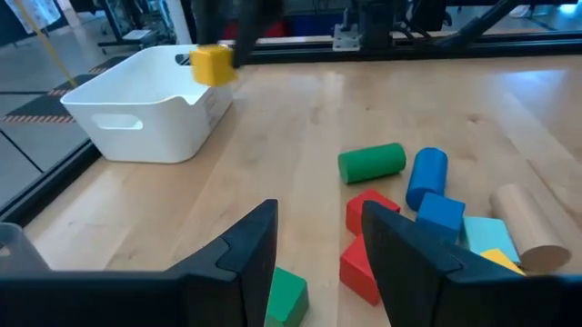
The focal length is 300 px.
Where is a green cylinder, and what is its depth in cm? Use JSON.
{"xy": [370, 163], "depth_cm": 28.0}
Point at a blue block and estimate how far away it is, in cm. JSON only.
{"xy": [439, 218], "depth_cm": 21.4}
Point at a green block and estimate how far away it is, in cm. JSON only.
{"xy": [287, 305], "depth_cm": 17.2}
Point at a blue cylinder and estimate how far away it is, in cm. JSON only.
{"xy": [427, 181], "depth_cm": 24.7}
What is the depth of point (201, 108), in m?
0.346
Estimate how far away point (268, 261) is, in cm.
8.7
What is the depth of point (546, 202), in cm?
25.4
